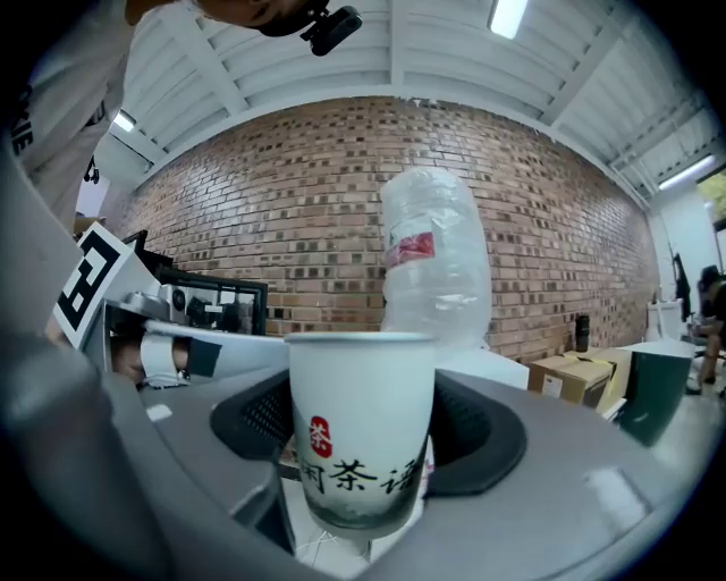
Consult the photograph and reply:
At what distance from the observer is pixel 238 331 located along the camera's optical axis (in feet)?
1.656

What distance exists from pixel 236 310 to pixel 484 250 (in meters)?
0.731

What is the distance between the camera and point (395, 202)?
1.240ft

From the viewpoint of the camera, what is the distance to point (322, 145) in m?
0.789

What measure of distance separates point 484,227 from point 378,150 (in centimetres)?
66.6

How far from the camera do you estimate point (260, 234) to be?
0.739 metres

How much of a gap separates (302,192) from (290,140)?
1.525 feet

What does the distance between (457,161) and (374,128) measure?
50.8 centimetres

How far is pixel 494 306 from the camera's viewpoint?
64.3cm

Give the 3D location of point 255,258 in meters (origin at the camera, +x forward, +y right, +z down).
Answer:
(0.725, -0.513, -0.136)

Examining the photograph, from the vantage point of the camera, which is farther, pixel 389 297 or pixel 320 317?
pixel 320 317

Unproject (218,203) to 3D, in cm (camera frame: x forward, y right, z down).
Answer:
(79.0, -88.4, -50.4)

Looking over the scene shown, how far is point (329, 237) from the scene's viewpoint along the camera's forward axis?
0.714 meters

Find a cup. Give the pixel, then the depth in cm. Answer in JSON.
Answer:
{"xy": [360, 419], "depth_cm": 5.2}

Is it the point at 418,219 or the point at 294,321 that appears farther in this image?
the point at 294,321

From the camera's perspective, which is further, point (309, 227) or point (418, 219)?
point (309, 227)

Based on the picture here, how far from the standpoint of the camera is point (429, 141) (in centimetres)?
76.1

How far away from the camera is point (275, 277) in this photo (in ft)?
2.322
